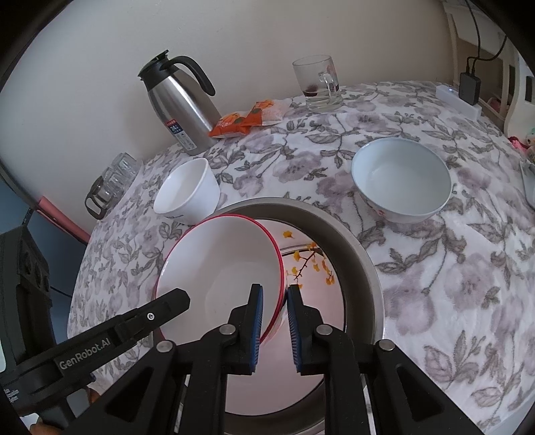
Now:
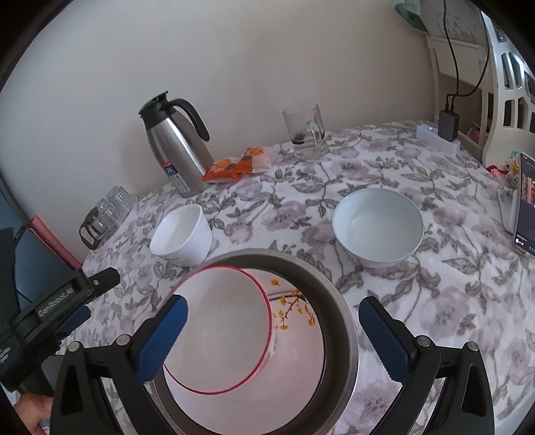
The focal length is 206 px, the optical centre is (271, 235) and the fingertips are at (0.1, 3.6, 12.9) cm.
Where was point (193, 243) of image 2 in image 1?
[199, 198]
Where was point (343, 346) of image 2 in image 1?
[367, 309]
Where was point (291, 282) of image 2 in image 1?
[307, 233]
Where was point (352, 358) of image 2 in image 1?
[377, 319]
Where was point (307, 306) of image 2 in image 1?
[325, 261]
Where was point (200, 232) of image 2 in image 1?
[206, 186]
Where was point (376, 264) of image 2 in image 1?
[400, 217]
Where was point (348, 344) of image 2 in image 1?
[373, 304]
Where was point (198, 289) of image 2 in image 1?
[201, 244]
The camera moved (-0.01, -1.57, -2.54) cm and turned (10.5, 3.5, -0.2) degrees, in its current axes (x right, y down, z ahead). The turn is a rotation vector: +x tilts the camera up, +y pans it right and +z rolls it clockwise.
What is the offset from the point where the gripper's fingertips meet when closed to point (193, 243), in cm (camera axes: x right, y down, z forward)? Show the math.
Match in image 1: (199, 198)
Lens distortion: small
With the camera's turn undone = (199, 198) rotated by (-10.5, -3.5, 0.2) degrees = (186, 235)
Disparity in y = 235 - 243 = -8 px, too small to triangulate
Depth by eye ~ 30.5 cm
Right of the camera ~ -12.1 cm
Down from the camera ~ 1.1 cm
Offset = (right, down, depth) - fingertips = (-12.1, 1.1, 30.5) - (0.1, 3.6, 12.9) = (-12.2, -2.5, 17.6) cm
Between the fingers? no
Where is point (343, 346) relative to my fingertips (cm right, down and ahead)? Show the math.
Match in image 1: (367, 309)
Lens distortion: significant, but it mostly cancels in the depth
With the camera's turn undone = (367, 309) rotated by (-10.5, -3.5, 0.2) degrees = (359, 353)
Disparity in x = 359 - 343 = 16 px
Pixels from centre = 359 - 271 = 88 px
Depth = (focal length * move right - pixels from centre * move ahead) / disparity = (206 * (-0.01) - 88 * (-2.54)) / 16 = (-2.06 - (-223.52)) / 16 = 221.46 / 16 = 13.8 cm
Right of the camera ~ 5.8 cm
Down from the camera ~ 8.7 cm
Offset = (right, down, depth) - fingertips = (5.8, 8.7, 13.8) - (0.1, 3.6, 12.9) = (5.7, 5.1, 0.9) cm
Between the fingers? no
